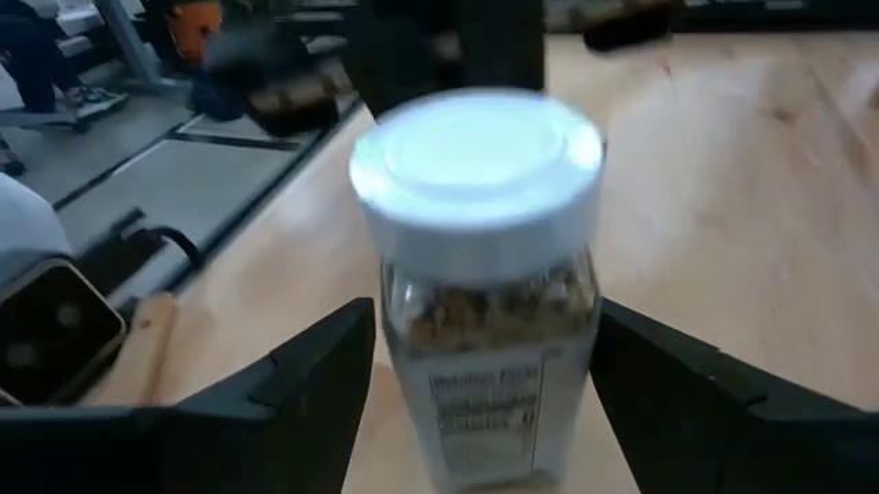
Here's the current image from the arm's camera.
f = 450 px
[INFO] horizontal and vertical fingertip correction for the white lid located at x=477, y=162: Left by 0.004 m; up by 0.043 m.
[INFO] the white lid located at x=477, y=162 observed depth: 0.072 m.
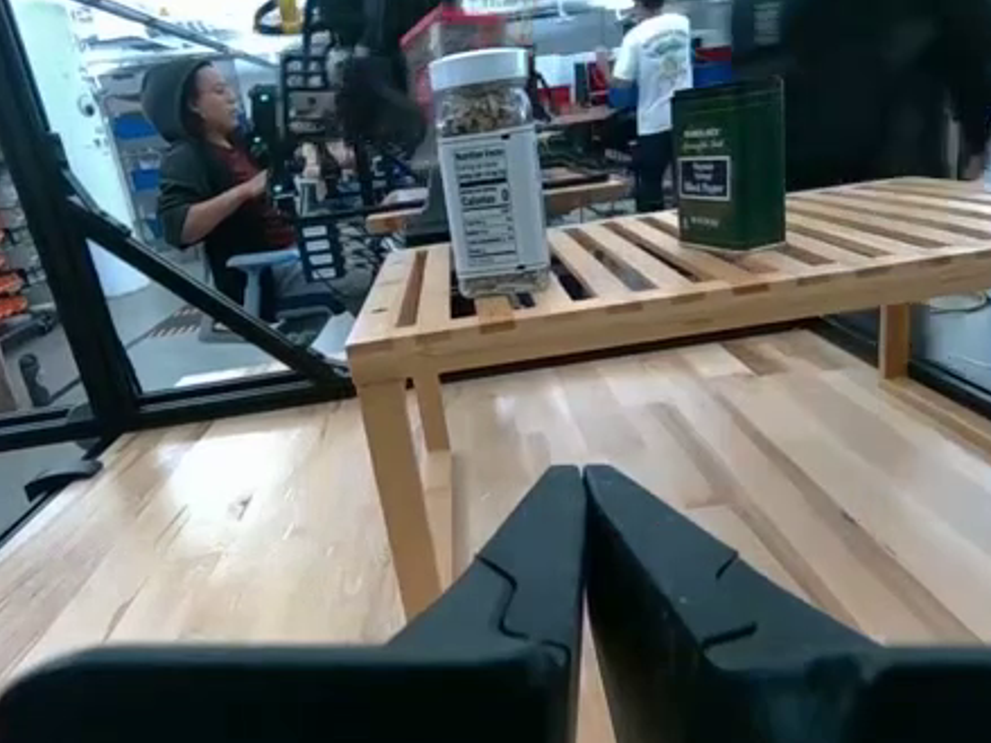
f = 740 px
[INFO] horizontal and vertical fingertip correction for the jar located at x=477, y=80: Left by 0.028 m; up by 0.068 m.
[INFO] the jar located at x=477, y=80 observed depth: 0.334 m.
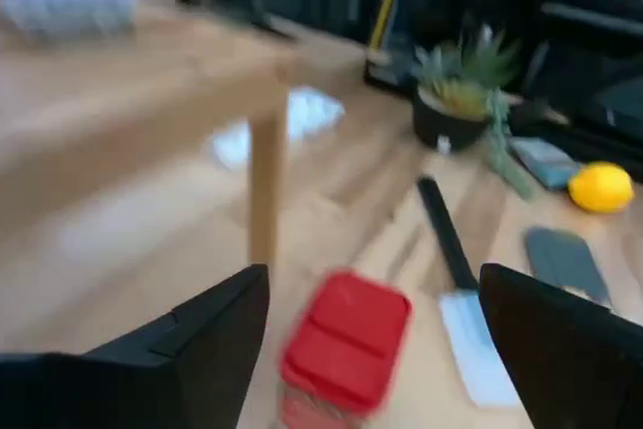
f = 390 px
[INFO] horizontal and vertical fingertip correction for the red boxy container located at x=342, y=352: Left by 0.006 m; down by 0.053 m.
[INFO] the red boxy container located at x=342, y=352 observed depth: 0.162 m.
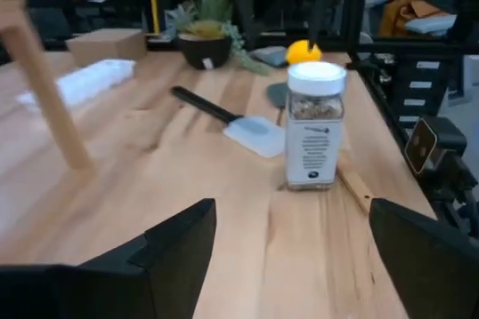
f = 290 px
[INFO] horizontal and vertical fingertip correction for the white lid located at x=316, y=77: Right by 0.029 m; up by 0.042 m.
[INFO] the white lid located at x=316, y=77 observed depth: 0.205 m.
